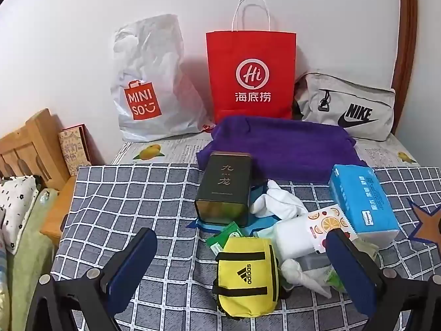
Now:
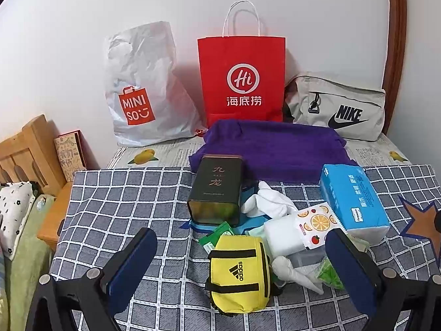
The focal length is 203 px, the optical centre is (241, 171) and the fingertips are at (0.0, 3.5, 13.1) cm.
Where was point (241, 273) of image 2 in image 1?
[249, 276]
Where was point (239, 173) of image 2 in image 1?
[248, 172]
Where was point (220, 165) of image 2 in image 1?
[228, 163]
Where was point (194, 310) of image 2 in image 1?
[200, 313]
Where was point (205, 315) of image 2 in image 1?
[212, 318]
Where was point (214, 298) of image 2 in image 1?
[221, 301]
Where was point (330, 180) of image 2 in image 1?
[341, 181]
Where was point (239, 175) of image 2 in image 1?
[248, 174]
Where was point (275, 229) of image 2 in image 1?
[284, 231]
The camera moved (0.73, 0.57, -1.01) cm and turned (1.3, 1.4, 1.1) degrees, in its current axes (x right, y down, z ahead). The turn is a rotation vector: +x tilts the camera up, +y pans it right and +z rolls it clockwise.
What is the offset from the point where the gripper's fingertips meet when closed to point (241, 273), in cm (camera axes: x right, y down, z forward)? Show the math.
In image 1: (249, 276)
Lens distortion: too large to triangulate
Estimated depth: about 23.7 cm
Right of the camera: about -0.1 cm
Down from the camera: about 13.0 cm
From the fingertips = (right, down, depth) - fingertips = (-0.1, 13.0, 23.7) - (0.0, 3.5, 13.1) = (-0.1, 9.5, 10.6) cm
Is that point where the fingertips would close? no
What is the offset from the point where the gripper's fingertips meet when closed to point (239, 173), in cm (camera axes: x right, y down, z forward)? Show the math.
In image 1: (248, 172)
Lens distortion: small
Without the rotation = (248, 172) rotated by (-1.3, -1.4, -1.1) degrees = (243, 177)
Shift in x = 243 - 239 = 4 px, too small to triangulate
Estimated depth: about 34.5 cm
Right of the camera: about -0.4 cm
Down from the camera: about 0.2 cm
From the fingertips = (right, down, depth) - fingertips = (-0.4, 0.2, 34.5) - (0.0, 3.5, 13.1) = (-0.4, -3.3, 21.4) cm
Is that point where the fingertips would close? no
